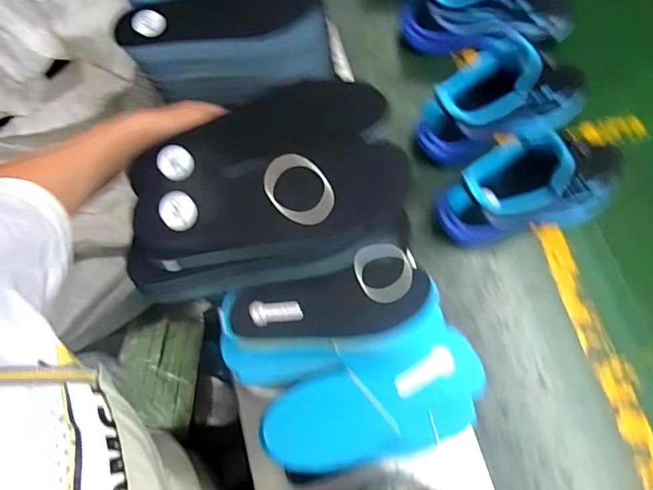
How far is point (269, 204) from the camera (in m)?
0.388
